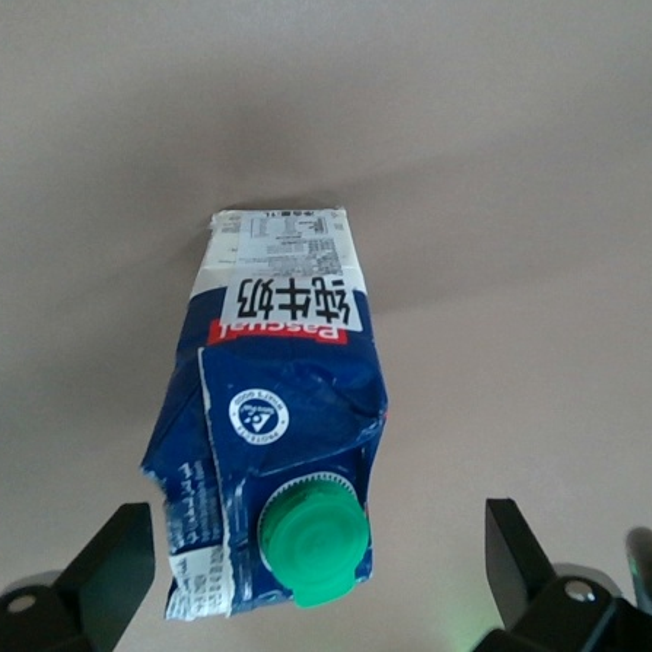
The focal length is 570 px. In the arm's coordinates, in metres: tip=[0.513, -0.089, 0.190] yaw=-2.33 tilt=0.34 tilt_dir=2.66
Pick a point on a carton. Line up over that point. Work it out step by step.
Carton: at (276, 441)
Going straight down, the gripper lands at: (319, 509)
Offset right in the picture ≈ -0.011 m
Offset up in the picture ≈ 0.021 m
Picture right, in the arm's axes = (cos(yaw), sin(yaw)) = (cos(-2.33), sin(-2.33)) = (-0.688, -0.725)
Picture up, in the arm's axes = (-sin(yaw), cos(yaw)) = (0.725, -0.688)
Move = offset right × picture right + offset up × picture up = -0.011 × (-0.688, -0.725) + 0.021 × (0.725, -0.688) = (0.023, -0.006) m
New position = tip + move = (0.513, -0.089) + (0.023, -0.006) = (0.536, -0.095) m
Length of the move = √(0.023² + (-0.006)²) = 0.024 m
Already lined up (within 0.02 m)? 0.024 ≥ 0.02, so no
